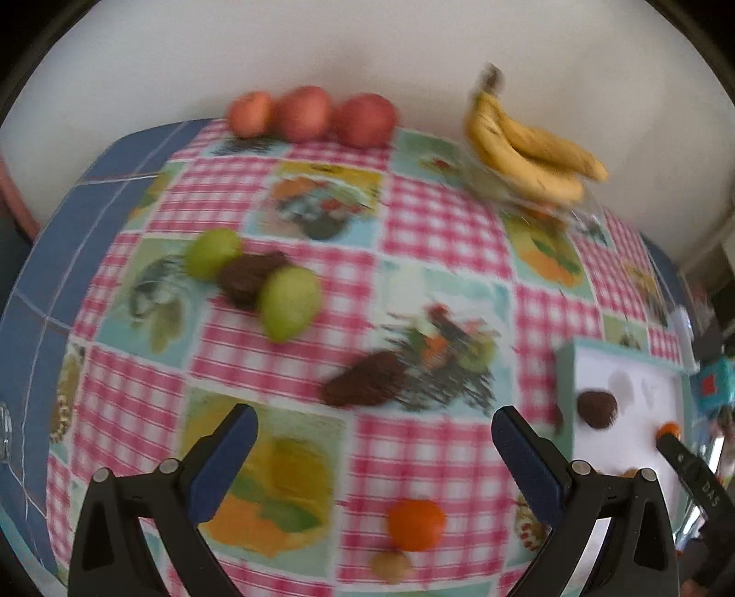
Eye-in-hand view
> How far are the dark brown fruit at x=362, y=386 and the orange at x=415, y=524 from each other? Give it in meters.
My estimate is 0.088 meters.
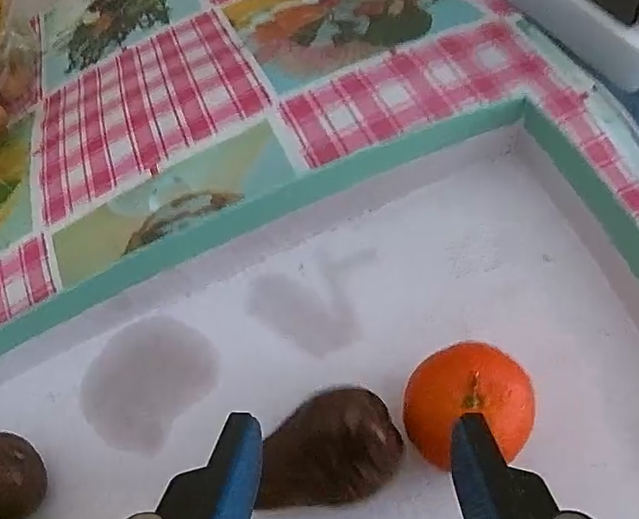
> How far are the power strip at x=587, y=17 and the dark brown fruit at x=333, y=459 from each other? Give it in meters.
My estimate is 0.229 meters.
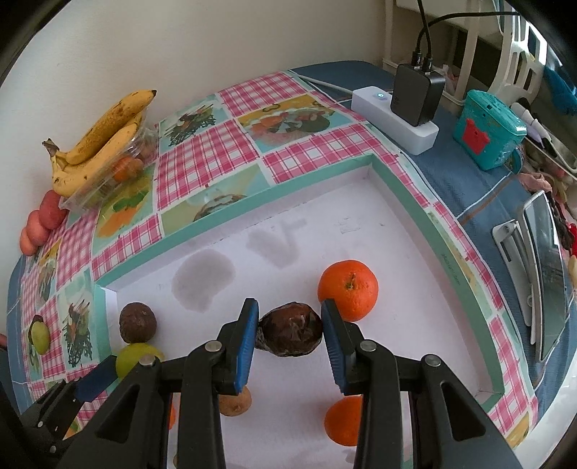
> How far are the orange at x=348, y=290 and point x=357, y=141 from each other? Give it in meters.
My estimate is 0.166 meters.
